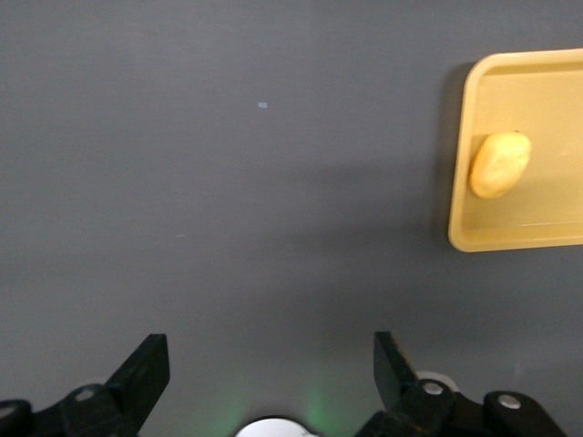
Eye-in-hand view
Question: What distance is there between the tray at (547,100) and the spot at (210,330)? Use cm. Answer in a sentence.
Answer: It comes to 59.3 cm.

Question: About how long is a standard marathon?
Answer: A standard marathon is about 42.2 kilometres long.

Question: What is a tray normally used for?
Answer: A tray is normally used for holding or carrying things such as food or small items.

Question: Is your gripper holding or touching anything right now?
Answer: No, the gripper's fingers are open and aren't holding anything.

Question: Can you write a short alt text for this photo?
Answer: A yellow tray with a rounded yellowish object in it sits on a plain grey surface, with black gripper fingers at the bottom edge.

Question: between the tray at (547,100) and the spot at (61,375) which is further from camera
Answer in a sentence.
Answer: The spot at (61,375) is further away.

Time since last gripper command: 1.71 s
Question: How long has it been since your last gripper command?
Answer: It has been 1.71 seconds since the last gripper command.

